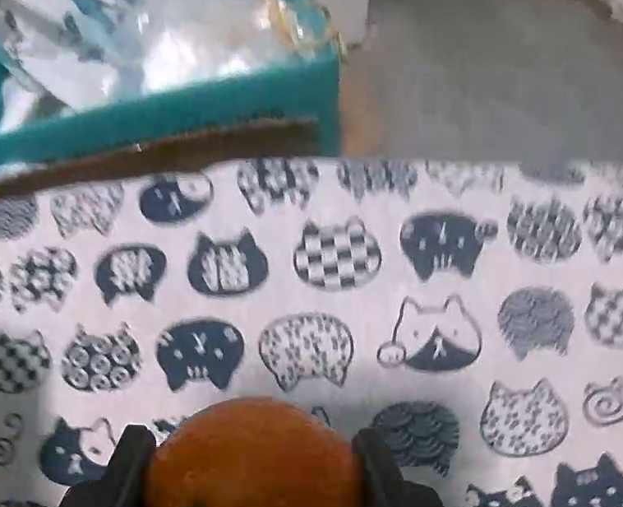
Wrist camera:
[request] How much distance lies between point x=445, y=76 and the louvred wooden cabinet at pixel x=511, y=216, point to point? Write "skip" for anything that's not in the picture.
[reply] skip
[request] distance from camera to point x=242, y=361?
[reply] Roughly 22.5 cm from the viewpoint.
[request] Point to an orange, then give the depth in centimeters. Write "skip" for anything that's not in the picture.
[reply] x=254, y=500, 8.2 cm
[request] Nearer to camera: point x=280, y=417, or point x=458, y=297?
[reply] Point x=280, y=417, I think.
